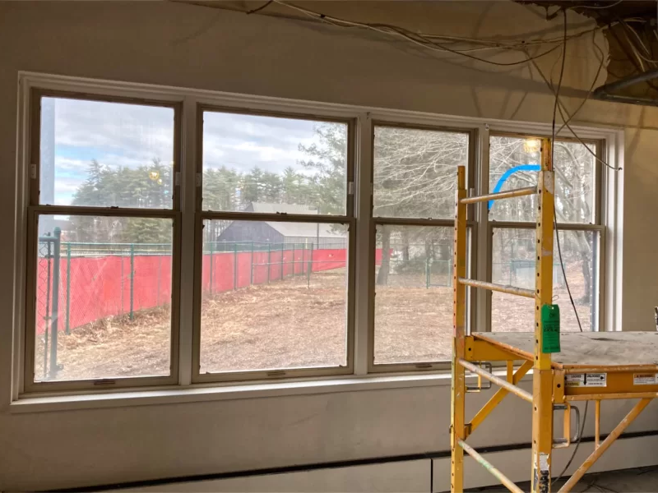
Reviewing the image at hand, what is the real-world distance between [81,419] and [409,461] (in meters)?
1.71

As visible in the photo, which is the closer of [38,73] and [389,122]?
[38,73]

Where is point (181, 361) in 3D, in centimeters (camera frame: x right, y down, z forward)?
(-77, 60, 231)

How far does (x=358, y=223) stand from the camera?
2.54 metres

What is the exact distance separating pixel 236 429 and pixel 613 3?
3.31 meters

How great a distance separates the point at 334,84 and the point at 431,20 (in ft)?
2.42

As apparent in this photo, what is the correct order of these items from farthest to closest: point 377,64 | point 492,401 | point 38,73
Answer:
point 377,64
point 38,73
point 492,401

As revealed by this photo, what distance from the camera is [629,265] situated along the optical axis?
9.45 ft

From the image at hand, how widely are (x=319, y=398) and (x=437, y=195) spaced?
1383mm

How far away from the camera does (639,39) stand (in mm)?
2883

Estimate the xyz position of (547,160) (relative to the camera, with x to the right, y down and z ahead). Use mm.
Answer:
(660, -260, 1323)

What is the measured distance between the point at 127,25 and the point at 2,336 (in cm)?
161

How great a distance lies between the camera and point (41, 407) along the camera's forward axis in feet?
6.85

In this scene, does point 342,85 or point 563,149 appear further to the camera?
point 563,149

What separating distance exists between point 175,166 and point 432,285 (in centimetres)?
162

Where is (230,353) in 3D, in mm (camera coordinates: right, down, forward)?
(-536, 586, 2417)

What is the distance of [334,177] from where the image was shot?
8.37 feet

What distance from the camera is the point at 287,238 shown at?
2490mm

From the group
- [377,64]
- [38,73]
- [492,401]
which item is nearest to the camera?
[492,401]

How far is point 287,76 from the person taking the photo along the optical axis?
2.39m

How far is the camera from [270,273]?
2.48 metres

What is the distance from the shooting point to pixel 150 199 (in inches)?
91.2

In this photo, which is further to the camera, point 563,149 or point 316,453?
point 563,149
